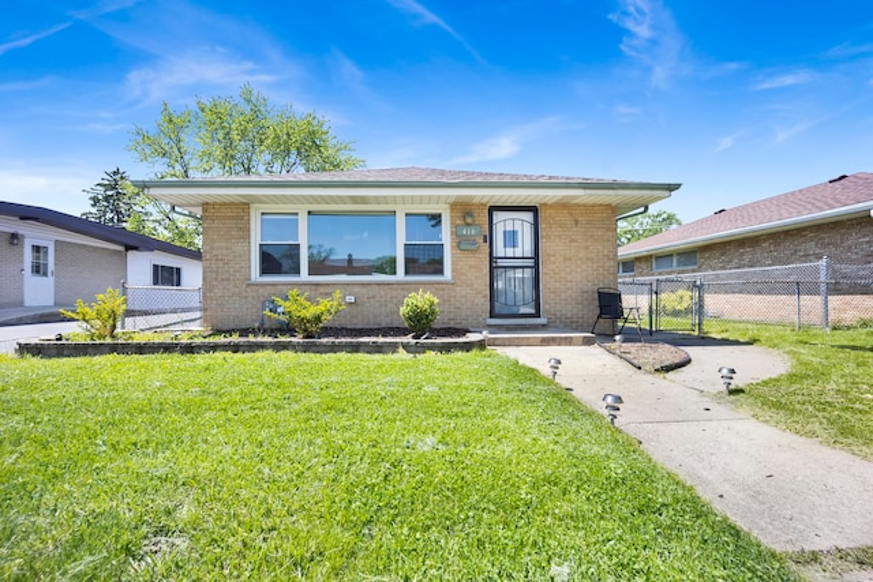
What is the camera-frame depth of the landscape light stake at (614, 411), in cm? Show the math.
Edge pixels: (605, 394), (614, 425)
Physical size parallel to the image plane ≈ 24.7 cm
Size in pixels = √((614 − 605)² + (425 − 394)²) = 32 px
Focal length ≈ 400 px
Depth = focal length × physical size / size in pixels = 400 × 24.7 / 32 = 308.8 cm
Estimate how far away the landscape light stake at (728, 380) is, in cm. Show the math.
Edge pixels: (720, 367), (729, 392)
Physical size parallel to the image plane ≈ 27.7 cm
Size in pixels = √((729 − 720)² + (392 − 367)²) = 27 px
Depth = focal length × physical size / size in pixels = 400 × 27.7 / 27 = 410.4 cm
